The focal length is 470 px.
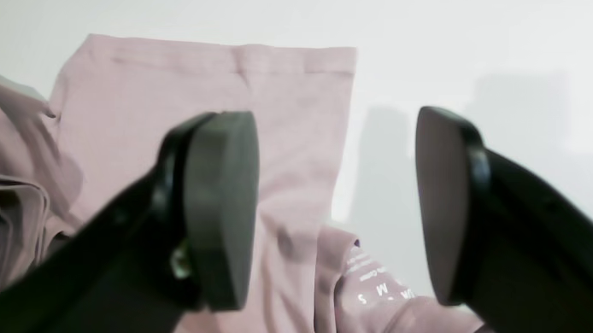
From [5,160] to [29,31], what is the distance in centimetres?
8.0

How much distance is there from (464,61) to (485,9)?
32 mm

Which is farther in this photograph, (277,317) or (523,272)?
(277,317)

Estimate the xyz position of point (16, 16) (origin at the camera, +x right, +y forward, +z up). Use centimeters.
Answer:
(-16.1, 28.1, 8.7)

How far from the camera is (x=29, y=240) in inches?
9.54

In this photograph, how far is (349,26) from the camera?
25.4 centimetres

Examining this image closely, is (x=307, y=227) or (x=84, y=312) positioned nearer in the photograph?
(x=84, y=312)

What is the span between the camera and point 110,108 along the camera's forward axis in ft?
0.86

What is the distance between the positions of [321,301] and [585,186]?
14.5cm

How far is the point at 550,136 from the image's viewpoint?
0.23 m

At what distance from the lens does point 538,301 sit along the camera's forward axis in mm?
69

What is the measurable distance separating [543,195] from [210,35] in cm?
22.1

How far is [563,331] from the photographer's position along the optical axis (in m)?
0.06

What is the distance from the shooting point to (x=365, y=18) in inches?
10.00

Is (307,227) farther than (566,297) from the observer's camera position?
Yes

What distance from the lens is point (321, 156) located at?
0.24 meters

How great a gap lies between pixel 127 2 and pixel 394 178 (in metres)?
0.18

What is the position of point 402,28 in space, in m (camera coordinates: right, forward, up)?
(0.058, 0.251, 0.075)

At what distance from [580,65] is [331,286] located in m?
0.17

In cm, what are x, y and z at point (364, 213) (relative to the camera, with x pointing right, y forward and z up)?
(3.5, 23.8, -2.4)

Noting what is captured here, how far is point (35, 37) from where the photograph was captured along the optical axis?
27.7 cm
